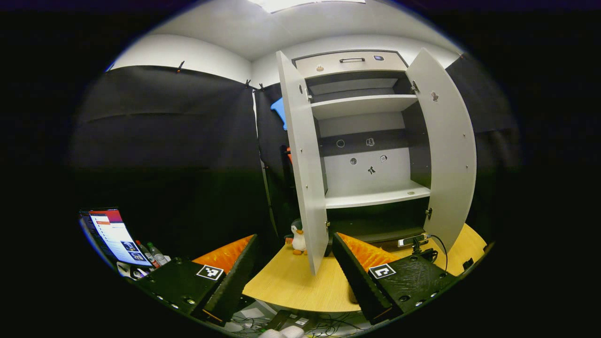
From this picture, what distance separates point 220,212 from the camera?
2.582ft

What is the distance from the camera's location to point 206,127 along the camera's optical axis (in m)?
0.736

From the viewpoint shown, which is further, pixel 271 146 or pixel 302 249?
pixel 271 146

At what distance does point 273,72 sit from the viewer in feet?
4.632

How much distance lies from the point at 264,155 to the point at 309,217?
0.906 m

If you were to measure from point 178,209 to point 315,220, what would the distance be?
0.687 m

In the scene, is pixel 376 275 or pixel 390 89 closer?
pixel 376 275

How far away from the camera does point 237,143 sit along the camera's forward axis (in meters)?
0.948

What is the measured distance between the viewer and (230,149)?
2.939ft

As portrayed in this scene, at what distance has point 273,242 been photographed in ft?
3.744

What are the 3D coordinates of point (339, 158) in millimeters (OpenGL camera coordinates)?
(205, 73, -758)

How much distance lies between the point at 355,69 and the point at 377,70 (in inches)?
3.88

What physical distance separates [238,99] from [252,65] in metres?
1.185

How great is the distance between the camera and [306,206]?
0.328 metres

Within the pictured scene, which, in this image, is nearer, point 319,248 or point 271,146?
point 319,248

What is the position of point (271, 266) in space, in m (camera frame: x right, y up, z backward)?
(-0.125, -0.484, -0.535)

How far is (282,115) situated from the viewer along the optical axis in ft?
3.599
